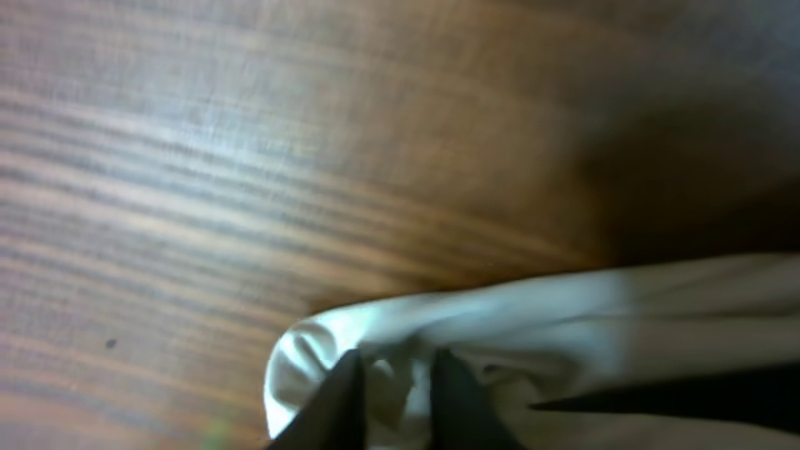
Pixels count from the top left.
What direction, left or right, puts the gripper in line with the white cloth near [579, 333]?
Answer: Right, as far as I can tell.
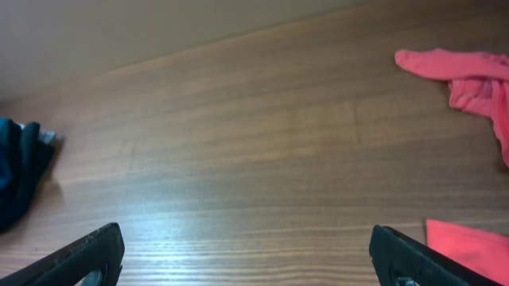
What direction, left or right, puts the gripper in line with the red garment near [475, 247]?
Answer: Right, as far as I can tell.
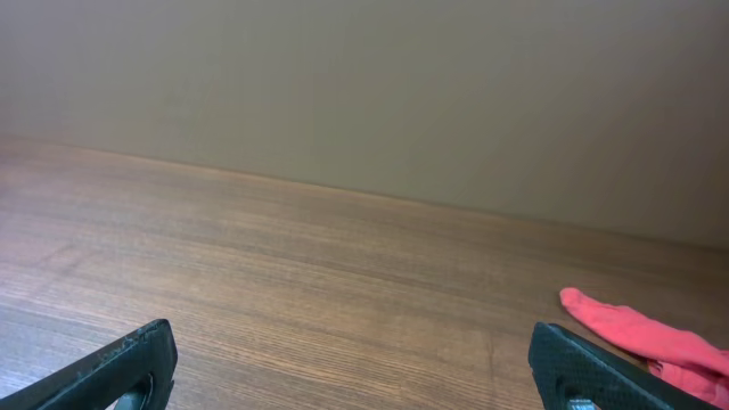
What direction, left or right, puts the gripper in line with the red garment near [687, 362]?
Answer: Right, as far as I can tell.
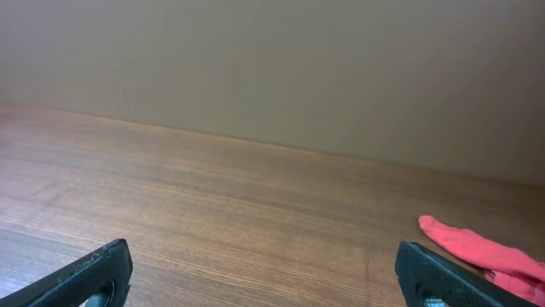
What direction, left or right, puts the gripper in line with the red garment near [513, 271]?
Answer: Right, as far as I can tell.
